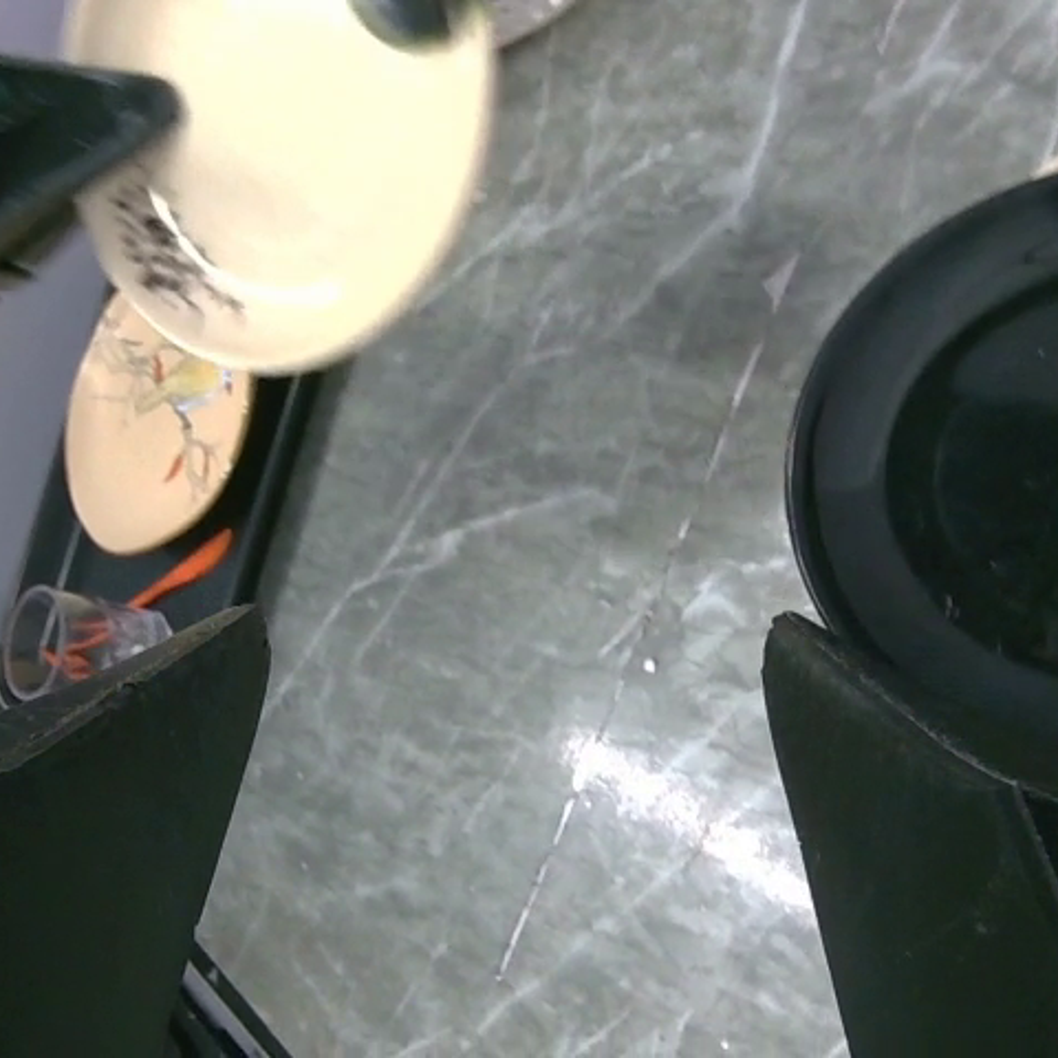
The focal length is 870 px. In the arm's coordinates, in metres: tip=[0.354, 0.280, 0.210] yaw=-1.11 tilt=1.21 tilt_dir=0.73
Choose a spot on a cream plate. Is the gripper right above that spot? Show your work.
Cream plate: at (305, 199)
Spot straight below the gripper: (847, 688)
Error right in the picture ~ -0.099 m
Error up in the picture ~ 0.141 m
Picture right, in the arm's axes = (cos(yaw), sin(yaw)) = (cos(-1.11), sin(-1.11)) = (0.445, -0.896)
Picture up, in the arm's axes = (-sin(yaw), cos(yaw)) = (0.896, 0.445)
Move = error right * picture right + error up * picture up = -0.099 * (0.445, -0.896) + 0.141 * (0.896, 0.445) = (0.082, 0.151) m
Target = tip + move = (0.354, 0.280) + (0.082, 0.151) = (0.436, 0.431) m
Length of the move = sqrt(0.082**2 + 0.151**2) = 0.172 m
Lined up (within 0.02 m)? 0.172 >= 0.02, so no
